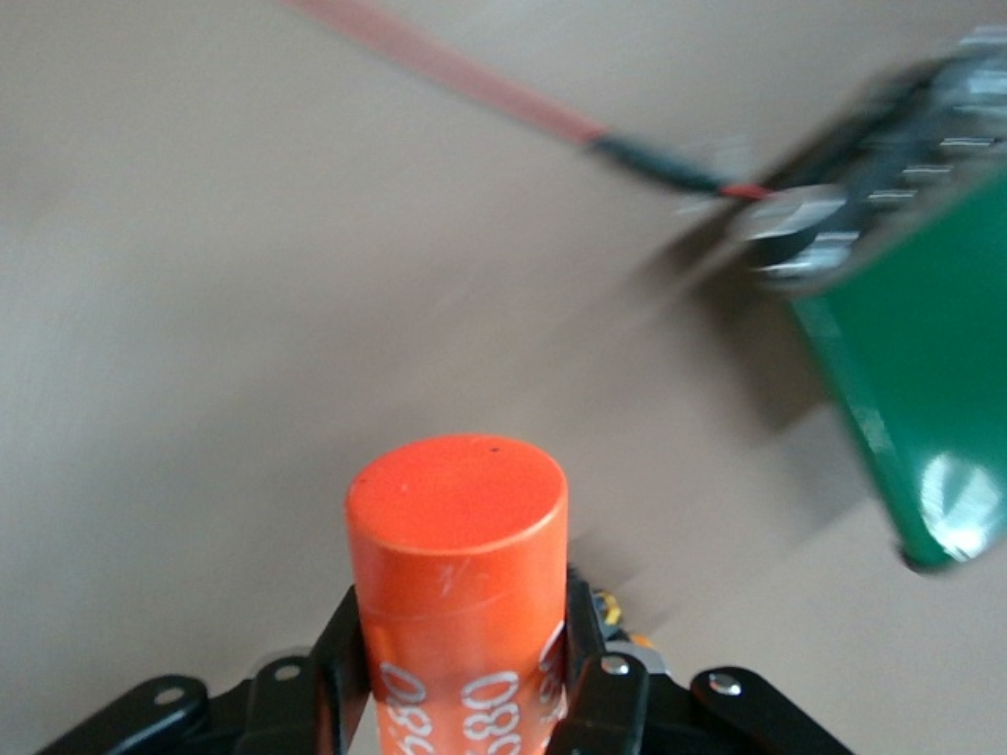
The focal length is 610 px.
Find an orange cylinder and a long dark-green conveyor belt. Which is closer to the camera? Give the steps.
Orange cylinder: pixel (457, 543), depth ≈ 11.3 cm
Long dark-green conveyor belt: pixel (929, 394), depth ≈ 22.3 cm
Comparison: 11.3 < 22.3
Answer: orange cylinder
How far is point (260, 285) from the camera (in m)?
0.228
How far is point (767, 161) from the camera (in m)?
0.250
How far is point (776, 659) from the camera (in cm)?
35.7
